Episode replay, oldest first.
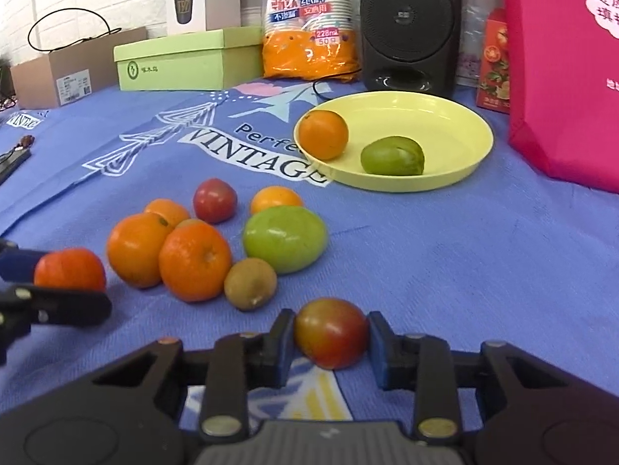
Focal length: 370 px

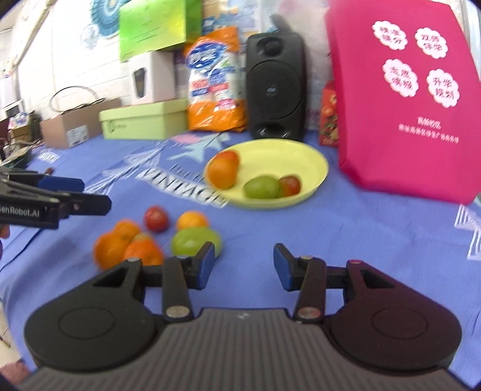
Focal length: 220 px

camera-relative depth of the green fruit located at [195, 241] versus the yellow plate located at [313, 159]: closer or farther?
Closer
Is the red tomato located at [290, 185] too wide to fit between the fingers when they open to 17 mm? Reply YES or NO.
YES
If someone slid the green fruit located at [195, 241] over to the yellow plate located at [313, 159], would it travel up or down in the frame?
Up
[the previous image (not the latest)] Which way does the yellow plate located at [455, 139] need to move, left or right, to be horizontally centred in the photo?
Left
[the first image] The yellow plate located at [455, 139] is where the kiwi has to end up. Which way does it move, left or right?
Right
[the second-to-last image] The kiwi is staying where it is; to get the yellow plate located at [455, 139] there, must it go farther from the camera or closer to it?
Closer
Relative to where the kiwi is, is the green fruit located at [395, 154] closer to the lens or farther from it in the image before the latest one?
Farther
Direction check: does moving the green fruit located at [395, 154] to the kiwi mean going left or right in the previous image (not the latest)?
Left
